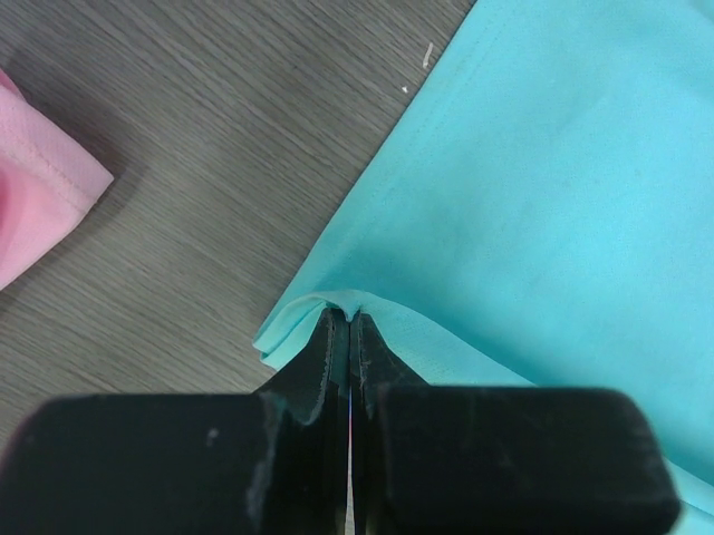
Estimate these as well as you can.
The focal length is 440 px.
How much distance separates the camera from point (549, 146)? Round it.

~8 inches

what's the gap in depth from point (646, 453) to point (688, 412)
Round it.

~8 inches

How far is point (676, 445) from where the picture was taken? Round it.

~10 inches

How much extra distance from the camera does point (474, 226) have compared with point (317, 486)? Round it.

~6 inches

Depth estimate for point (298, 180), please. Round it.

~8 inches

